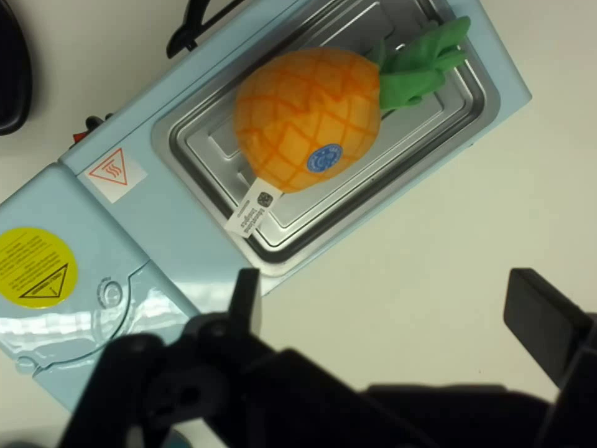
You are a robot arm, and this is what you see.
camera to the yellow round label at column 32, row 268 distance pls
33.6 cm
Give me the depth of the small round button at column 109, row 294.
34.6 cm
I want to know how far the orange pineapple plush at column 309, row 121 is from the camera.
25.9 cm
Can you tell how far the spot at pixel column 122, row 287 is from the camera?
34.6 cm
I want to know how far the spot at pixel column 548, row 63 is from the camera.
54.5 cm
